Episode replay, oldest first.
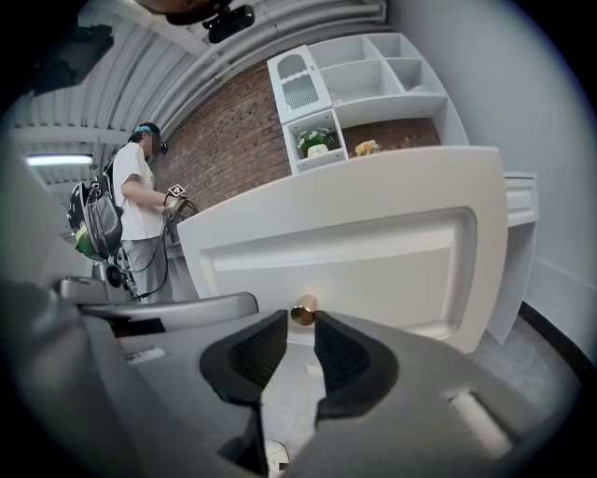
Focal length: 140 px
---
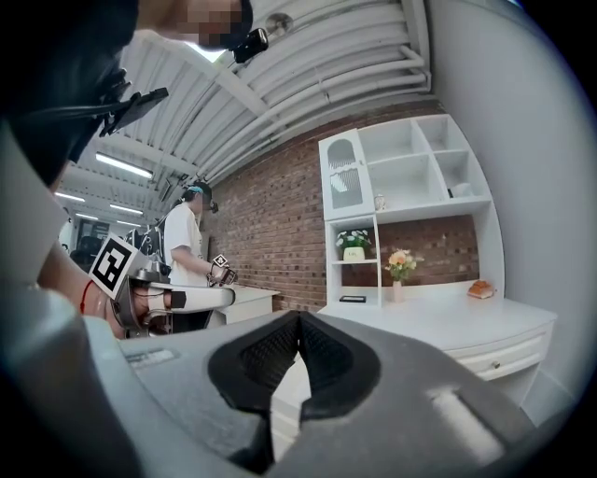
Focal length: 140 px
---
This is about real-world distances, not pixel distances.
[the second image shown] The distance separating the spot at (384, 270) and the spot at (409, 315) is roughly 0.434 m.
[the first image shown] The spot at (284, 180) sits 0.104 m from the camera.
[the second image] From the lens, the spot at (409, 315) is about 0.485 m away.
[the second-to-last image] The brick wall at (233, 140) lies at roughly 1.107 m from the camera.
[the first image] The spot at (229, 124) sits 1.087 m from the camera.
